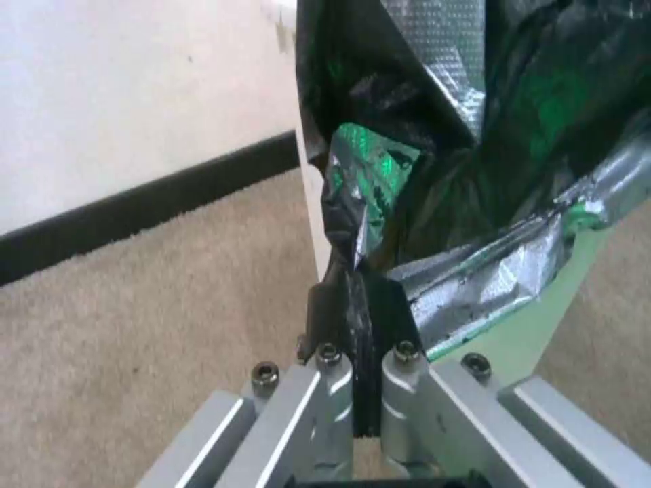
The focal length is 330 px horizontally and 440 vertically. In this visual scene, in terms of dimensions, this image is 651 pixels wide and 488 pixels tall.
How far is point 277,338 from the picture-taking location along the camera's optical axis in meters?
0.375

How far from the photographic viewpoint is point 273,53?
0.484 m

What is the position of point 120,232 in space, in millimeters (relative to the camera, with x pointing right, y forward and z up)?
(-299, 479, 16)

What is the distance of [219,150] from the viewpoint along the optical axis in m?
0.506

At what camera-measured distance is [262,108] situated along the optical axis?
511mm

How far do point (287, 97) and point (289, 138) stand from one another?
50 millimetres

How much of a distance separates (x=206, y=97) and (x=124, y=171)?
0.449 feet

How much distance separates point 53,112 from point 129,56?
100 mm

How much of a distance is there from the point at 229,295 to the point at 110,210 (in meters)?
0.209

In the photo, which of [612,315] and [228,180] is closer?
[612,315]

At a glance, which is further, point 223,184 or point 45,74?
point 223,184

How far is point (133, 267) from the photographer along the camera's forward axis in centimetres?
44.1

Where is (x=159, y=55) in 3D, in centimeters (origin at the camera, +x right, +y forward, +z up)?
(-21.0, 41.4, 18.2)

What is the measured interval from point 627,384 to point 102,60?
0.621 meters

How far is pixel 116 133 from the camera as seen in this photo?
429mm

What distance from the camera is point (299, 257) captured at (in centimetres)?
44.9

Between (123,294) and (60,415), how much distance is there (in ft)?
0.396

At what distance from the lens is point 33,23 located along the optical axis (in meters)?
0.345

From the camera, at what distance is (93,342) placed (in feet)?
1.221

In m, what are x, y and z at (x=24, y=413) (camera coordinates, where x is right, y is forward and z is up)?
(-0.299, 0.326, -0.124)

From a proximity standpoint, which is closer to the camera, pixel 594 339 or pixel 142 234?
pixel 594 339
